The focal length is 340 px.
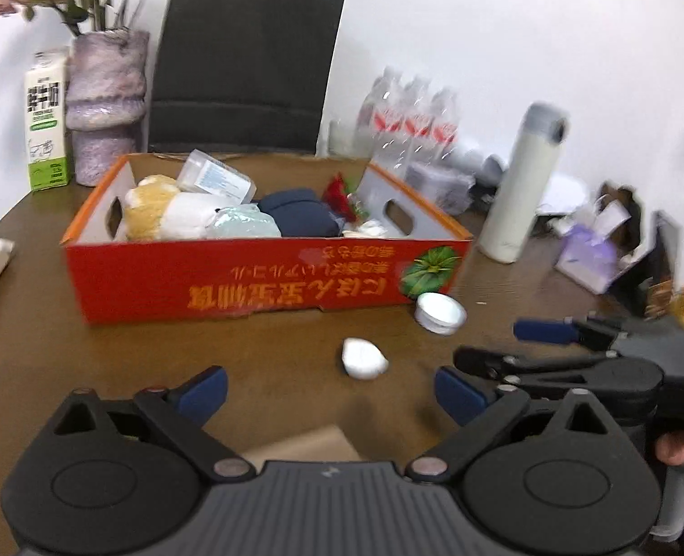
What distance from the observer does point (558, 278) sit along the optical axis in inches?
17.90

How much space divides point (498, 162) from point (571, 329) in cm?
57.0

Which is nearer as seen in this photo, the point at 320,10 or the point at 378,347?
the point at 378,347

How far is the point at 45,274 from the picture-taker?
22.9 cm

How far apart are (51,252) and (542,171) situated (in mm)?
588

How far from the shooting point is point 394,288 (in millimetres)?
286

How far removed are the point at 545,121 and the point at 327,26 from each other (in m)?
0.319

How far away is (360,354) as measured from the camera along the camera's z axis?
226 mm

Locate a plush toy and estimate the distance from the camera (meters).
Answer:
(153, 207), 0.273 meters

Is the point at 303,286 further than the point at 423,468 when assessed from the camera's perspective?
Yes

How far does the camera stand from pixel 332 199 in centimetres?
41.5

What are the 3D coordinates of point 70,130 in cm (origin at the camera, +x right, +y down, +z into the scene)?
(-39.4, -22.0, 34.1)

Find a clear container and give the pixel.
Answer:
(216, 177)

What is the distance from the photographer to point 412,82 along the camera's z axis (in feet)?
1.836

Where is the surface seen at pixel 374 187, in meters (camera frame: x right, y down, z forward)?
(0.043, -0.119, 0.437)

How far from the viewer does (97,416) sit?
2.60 inches

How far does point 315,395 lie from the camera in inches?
8.07

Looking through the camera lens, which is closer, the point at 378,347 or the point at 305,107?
the point at 378,347

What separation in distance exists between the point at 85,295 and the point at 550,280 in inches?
21.84
